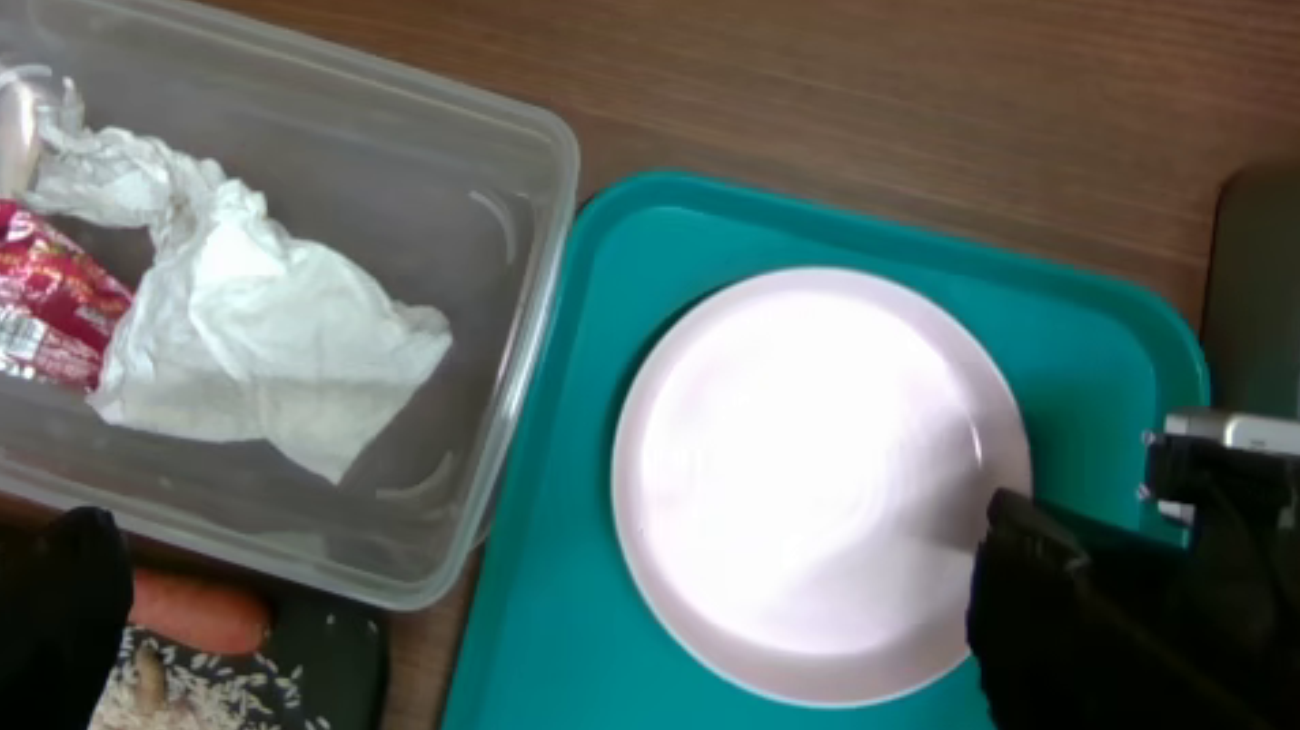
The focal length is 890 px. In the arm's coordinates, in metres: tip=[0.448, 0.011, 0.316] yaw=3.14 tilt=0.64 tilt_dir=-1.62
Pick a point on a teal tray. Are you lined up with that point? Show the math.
Teal tray: at (570, 663)
Going straight down, the gripper lands at: (525, 444)
Gap right in the picture: about 0.021 m
Gap up in the picture: about -0.096 m
Picture right, in the arm's axes = (cos(yaw), sin(yaw)) = (cos(3.14), sin(3.14)) = (-1.000, 0.002)
Picture up, in the arm's axes = (-sin(yaw), cos(yaw)) = (-0.002, -1.000)
Move = gap right * picture right + gap up * picture up = 0.021 * (-1.000, 0.002) + (-0.096) * (-0.002, -1.000) = (-0.021, 0.096) m
New position = tip + move = (0.448, 0.011) + (-0.021, 0.096) = (0.427, 0.107) m
Distance to move = sqrt((-0.021)^2 + 0.096^2) = 0.098 m
Lined up (within 0.02 m)? 0.098 >= 0.02, so no
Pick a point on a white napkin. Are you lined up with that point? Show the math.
White napkin: at (268, 350)
Going straight down, the gripper lands at: (525, 444)
Gap right in the picture: about -0.110 m
Gap up in the picture: about 0.040 m
Picture right, in the arm's axes = (cos(yaw), sin(yaw)) = (cos(3.14), sin(3.14)) = (-1.000, 0.002)
Picture up, in the arm's axes = (-sin(yaw), cos(yaw)) = (-0.002, -1.000)
Move = gap right * picture right + gap up * picture up = -0.110 * (-1.000, 0.002) + 0.040 * (-0.002, -1.000) = (0.110, -0.040) m
New position = tip + move = (0.448, 0.011) + (0.110, -0.040) = (0.558, -0.029) m
Distance to move = sqrt(0.110^2 + (-0.040)^2) = 0.117 m
Lined up (within 0.02 m)? 0.117 >= 0.02, so no
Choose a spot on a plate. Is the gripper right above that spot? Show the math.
Plate: at (818, 448)
Going straight down, the gripper lands at: (525, 444)
Gap right in the picture: about 0.134 m
Gap up in the picture: about -0.002 m
Picture right, in the arm's axes = (cos(yaw), sin(yaw)) = (cos(3.14), sin(3.14)) = (-1.000, 0.002)
Picture up, in the arm's axes = (-sin(yaw), cos(yaw)) = (-0.002, -1.000)
Move = gap right * picture right + gap up * picture up = 0.134 * (-1.000, 0.002) + (-0.002) * (-0.002, -1.000) = (-0.134, 0.002) m
New position = tip + move = (0.448, 0.011) + (-0.134, 0.002) = (0.314, 0.013) m
Distance to move = sqrt((-0.134)^2 + 0.002^2) = 0.134 m
Lined up (within 0.02 m)? 0.134 >= 0.02, so no
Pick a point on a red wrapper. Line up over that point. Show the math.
Red wrapper: at (39, 300)
Going straight down, the gripper lands at: (525, 444)
Gap right in the picture: about -0.212 m
Gap up in the picture: about 0.060 m
Picture right, in the arm's axes = (cos(yaw), sin(yaw)) = (cos(3.14), sin(3.14)) = (-1.000, 0.002)
Picture up, in the arm's axes = (-sin(yaw), cos(yaw)) = (-0.002, -1.000)
Move = gap right * picture right + gap up * picture up = -0.212 * (-1.000, 0.002) + 0.060 * (-0.002, -1.000) = (0.212, -0.060) m
New position = tip + move = (0.448, 0.011) + (0.212, -0.060) = (0.660, -0.049) m
Distance to move = sqrt(0.212^2 + (-0.060)^2) = 0.220 m
Lined up already (within 0.02 m)? 0.220 >= 0.02, so no
